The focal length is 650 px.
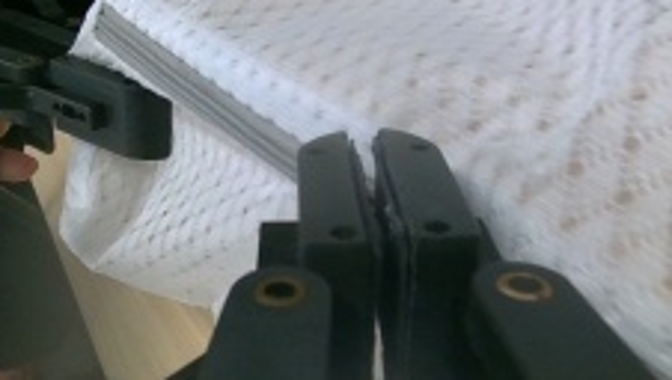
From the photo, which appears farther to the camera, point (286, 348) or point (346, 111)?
point (346, 111)

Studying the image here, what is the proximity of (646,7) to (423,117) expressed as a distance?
72 millimetres

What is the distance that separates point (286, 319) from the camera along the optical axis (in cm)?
6.4

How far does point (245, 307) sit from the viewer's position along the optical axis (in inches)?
2.60

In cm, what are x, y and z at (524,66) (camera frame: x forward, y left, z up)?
(13.1, -3.8, 2.5)

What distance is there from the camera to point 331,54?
12.8 cm

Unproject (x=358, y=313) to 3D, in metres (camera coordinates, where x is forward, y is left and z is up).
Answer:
(0.076, -0.002, -0.014)

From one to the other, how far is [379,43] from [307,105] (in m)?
0.031

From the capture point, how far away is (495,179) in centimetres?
9.9

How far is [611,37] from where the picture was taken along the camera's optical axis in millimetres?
140

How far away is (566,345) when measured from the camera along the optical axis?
6.0cm

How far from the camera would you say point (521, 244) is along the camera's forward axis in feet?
0.299

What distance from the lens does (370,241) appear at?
76mm

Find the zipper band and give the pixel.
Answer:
[197, 96]

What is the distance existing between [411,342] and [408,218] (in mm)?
14

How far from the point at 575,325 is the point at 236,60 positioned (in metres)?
0.086
